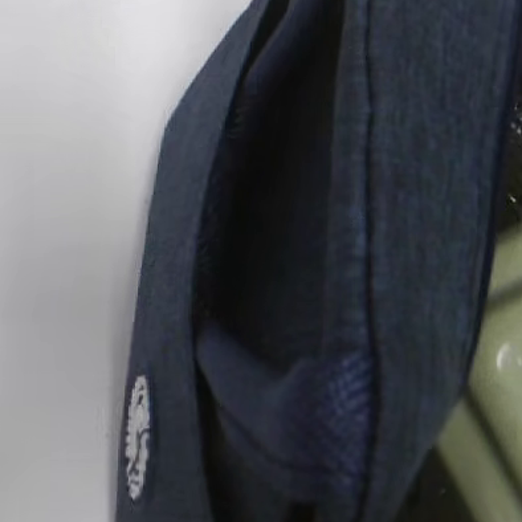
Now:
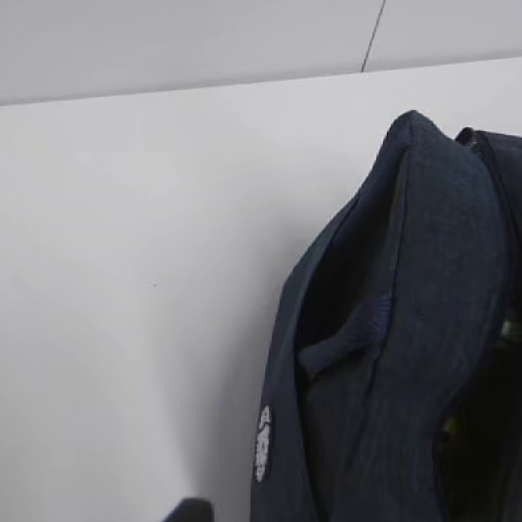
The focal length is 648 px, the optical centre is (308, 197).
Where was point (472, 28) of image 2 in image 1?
out of view
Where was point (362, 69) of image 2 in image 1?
out of view
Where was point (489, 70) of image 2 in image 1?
out of view
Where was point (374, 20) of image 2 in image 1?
out of view
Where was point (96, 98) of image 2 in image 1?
out of view
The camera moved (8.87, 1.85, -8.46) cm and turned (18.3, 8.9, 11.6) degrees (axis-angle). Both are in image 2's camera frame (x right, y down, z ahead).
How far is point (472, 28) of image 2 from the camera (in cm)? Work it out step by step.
In image 1: out of view, so can't triangulate
Depth by eye ≈ 72.9 cm
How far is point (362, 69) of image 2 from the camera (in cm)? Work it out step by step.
In image 1: out of view, so can't triangulate
Depth by eye ≈ 70.4 cm
